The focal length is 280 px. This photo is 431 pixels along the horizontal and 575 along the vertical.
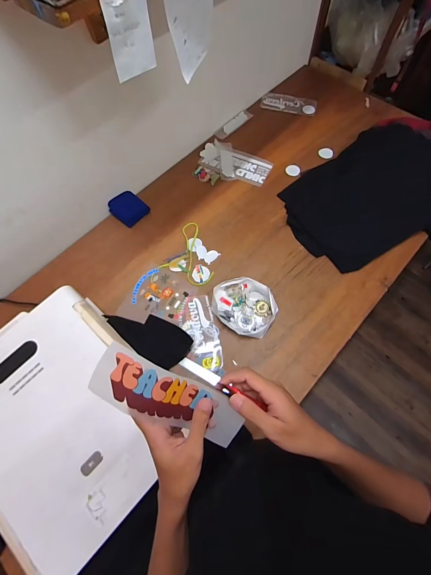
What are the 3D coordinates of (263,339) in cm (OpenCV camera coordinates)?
(14.4, 15.5, 83.3)

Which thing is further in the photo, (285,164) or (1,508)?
(285,164)

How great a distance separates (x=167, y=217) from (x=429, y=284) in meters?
1.645

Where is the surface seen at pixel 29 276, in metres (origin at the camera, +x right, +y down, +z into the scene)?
(-0.636, -0.039, 0.949)

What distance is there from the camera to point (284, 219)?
3.280 ft

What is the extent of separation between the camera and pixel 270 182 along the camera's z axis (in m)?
1.077

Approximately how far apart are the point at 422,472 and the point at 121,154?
6.040 feet

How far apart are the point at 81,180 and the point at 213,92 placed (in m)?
0.620

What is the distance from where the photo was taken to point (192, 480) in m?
0.320

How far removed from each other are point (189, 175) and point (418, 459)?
69.05 inches

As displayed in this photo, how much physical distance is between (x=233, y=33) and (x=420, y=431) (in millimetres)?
2010

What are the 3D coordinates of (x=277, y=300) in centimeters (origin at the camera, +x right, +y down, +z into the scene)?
(19.6, 4.2, 88.0)

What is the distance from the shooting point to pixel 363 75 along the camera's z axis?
1.236m

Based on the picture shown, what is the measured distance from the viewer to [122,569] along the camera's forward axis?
2.049 feet

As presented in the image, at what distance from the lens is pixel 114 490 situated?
56.2cm

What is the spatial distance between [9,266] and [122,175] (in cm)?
48.1

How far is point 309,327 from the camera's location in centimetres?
84.7

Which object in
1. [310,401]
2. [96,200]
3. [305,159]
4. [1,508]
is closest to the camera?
[1,508]

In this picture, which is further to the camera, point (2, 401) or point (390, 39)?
point (390, 39)

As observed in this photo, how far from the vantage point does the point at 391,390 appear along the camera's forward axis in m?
1.515

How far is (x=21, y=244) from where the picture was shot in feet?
2.902

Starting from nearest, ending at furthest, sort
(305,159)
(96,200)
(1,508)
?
(1,508)
(96,200)
(305,159)
